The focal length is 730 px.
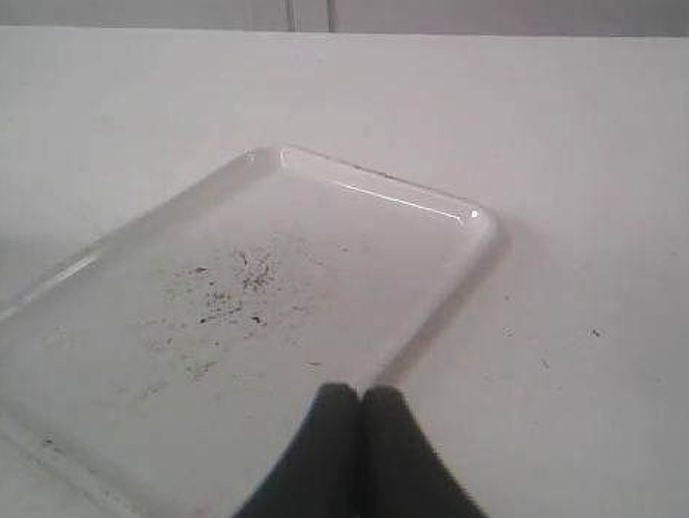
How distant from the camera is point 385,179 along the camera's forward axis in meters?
0.471

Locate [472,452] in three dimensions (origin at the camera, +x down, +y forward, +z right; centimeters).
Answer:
(8.1, 30.6, 5.4)

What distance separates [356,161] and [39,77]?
0.336m

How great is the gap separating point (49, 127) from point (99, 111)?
41mm

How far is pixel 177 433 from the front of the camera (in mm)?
324

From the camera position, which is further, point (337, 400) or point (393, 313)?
point (393, 313)

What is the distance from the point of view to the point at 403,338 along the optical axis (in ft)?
1.181

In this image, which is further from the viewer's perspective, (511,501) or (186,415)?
(186,415)

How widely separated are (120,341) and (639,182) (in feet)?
1.093

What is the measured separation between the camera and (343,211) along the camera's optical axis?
1.504 feet

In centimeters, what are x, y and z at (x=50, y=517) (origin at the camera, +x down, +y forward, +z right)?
(10.2, 29.4, -11.6)

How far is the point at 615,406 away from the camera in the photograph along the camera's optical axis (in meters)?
0.322

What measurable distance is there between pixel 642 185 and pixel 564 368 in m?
0.182

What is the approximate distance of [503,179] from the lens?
1.581 ft

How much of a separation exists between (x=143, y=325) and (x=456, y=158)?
24.6 centimetres

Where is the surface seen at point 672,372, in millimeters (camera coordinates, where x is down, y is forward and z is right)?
(53, 337, 152)

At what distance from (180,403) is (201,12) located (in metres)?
0.979

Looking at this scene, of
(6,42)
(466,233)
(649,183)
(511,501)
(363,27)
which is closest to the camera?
(511,501)

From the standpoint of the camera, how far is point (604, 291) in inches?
15.16

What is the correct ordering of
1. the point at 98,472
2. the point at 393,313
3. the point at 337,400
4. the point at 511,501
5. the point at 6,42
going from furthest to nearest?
the point at 6,42, the point at 393,313, the point at 98,472, the point at 511,501, the point at 337,400

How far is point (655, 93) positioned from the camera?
57.6cm

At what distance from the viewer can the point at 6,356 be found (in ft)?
1.211

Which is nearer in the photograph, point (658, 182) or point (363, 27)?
point (658, 182)
